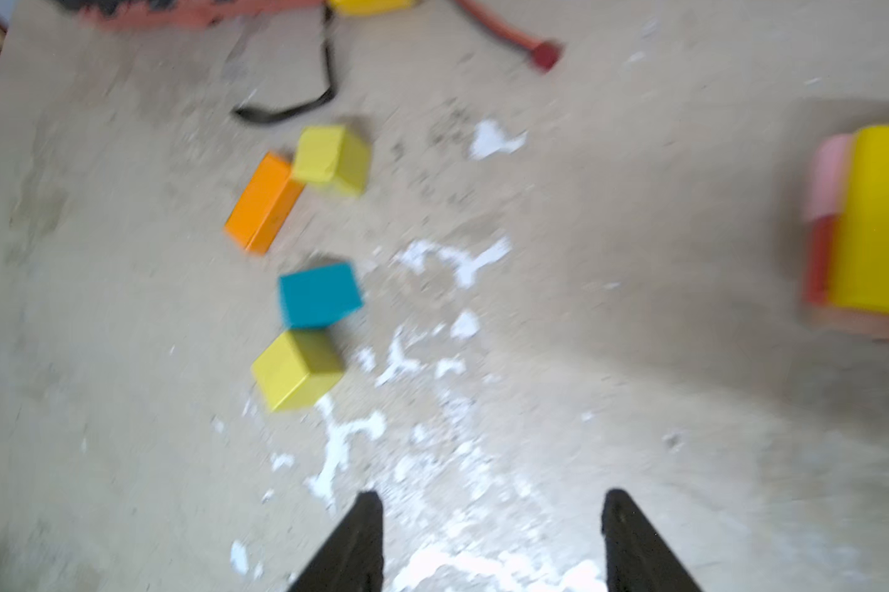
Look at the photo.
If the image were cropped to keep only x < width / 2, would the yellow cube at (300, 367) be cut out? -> no
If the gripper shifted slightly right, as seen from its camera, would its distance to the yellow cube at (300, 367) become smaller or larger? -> larger
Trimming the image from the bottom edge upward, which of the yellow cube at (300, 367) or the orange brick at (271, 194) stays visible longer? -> the orange brick
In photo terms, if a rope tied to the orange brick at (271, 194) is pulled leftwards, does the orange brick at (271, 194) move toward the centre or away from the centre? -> away from the centre
